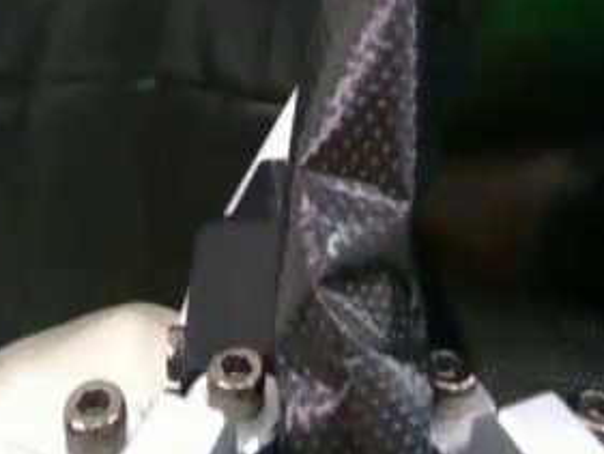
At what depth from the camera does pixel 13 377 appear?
42.3 centimetres

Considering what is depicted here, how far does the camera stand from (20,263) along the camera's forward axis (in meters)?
0.365

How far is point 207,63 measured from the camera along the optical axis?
393 mm

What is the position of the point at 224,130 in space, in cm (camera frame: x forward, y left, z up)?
(40.6, 4.6, 4.3)

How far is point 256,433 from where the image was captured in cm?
9.1

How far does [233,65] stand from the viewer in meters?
0.394

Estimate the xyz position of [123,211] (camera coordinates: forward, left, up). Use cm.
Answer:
(40.7, 10.6, 0.7)

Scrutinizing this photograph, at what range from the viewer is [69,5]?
33.4 centimetres

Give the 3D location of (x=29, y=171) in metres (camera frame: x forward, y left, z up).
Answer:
(0.345, 0.140, 0.021)

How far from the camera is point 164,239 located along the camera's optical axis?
0.432 m

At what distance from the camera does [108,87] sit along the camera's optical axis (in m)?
0.365

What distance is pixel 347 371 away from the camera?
0.285 feet
